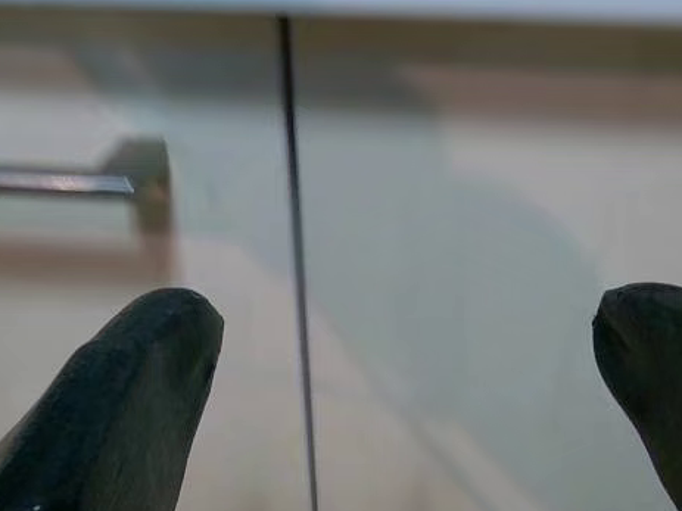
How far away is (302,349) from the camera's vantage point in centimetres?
26.0

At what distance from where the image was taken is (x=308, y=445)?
0.300 m

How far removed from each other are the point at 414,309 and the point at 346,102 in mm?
91

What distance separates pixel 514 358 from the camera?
9.70 inches

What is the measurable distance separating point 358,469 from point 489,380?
94 mm

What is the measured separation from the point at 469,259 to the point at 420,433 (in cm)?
10.5

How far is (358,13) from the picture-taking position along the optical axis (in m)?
0.159

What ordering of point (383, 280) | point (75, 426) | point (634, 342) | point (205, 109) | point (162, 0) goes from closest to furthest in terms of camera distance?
point (75, 426) → point (634, 342) → point (162, 0) → point (205, 109) → point (383, 280)

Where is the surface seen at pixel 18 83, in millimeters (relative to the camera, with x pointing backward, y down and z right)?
(-194, -56, -104)

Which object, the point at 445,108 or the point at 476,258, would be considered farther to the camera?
the point at 476,258

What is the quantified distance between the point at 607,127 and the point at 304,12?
0.098m

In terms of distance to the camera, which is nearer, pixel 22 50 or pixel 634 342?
pixel 634 342

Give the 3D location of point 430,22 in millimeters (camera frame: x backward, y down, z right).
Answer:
(-166, -65, 25)

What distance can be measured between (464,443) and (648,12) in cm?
20.6

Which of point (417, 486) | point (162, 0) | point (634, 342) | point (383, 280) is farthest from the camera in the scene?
point (417, 486)

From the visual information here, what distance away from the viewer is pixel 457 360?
25.2cm

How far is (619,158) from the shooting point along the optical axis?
18.7 centimetres

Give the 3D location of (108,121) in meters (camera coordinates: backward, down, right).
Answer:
(-0.201, -0.045, -0.078)

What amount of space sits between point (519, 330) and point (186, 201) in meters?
0.140

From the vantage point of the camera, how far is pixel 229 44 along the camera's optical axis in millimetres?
181

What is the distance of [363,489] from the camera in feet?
1.040

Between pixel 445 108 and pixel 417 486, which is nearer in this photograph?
pixel 445 108

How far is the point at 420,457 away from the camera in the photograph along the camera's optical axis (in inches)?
11.56
